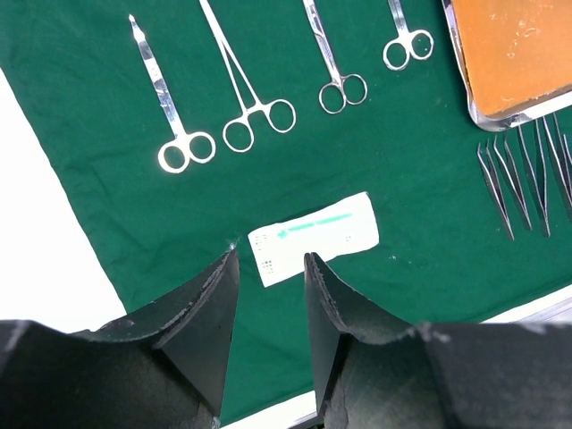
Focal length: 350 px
depth at pixel column 259, row 302: 36.2 centimeters.
distance from camera to pixel column 350, row 114: 34.1 centimeters.
pixel column 211, row 43 depth from viewpoint: 31.1 centimeters.
depth of pixel column 324, row 227: 35.5 centimeters.
pixel column 68, row 27 distance to camera: 29.2 centimeters.
viewer distance to pixel column 46, row 90: 29.9 centimeters.
pixel column 230, row 207 depth (from camera): 33.9 centimeters.
